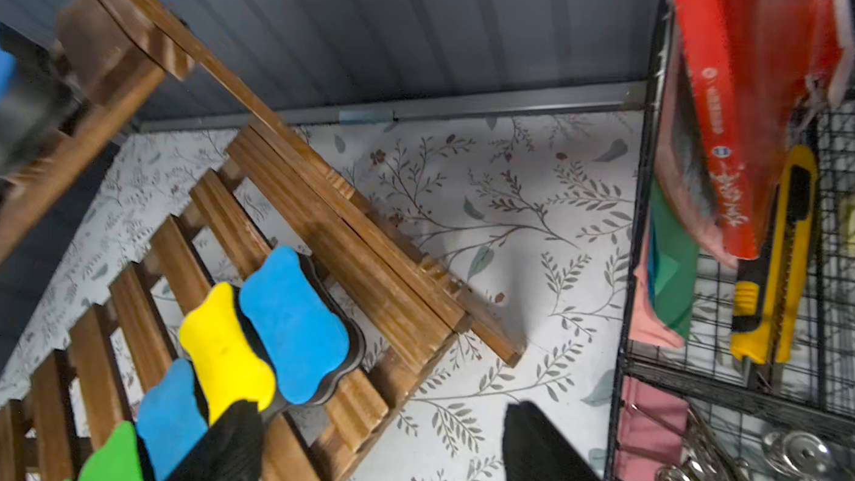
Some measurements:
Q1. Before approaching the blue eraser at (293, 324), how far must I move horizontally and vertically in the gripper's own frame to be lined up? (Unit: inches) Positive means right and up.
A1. [-1.8, -2.1]

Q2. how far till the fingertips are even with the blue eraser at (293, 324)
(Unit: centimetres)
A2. 8.5

